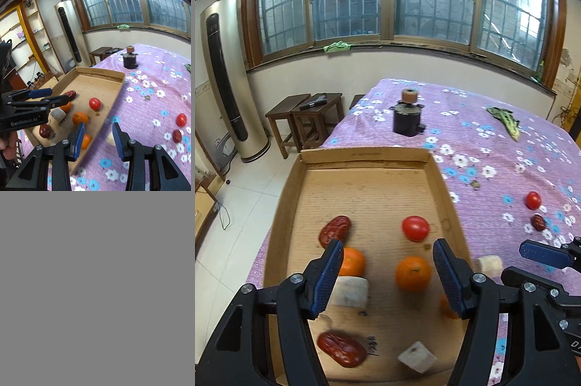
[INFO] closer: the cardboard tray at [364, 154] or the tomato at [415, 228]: tomato
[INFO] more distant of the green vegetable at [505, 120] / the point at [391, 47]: point at [391, 47]
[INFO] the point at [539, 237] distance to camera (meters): 0.22
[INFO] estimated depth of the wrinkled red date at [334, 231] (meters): 0.19
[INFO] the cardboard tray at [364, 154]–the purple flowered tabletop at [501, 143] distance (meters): 0.33
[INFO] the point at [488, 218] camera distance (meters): 0.24
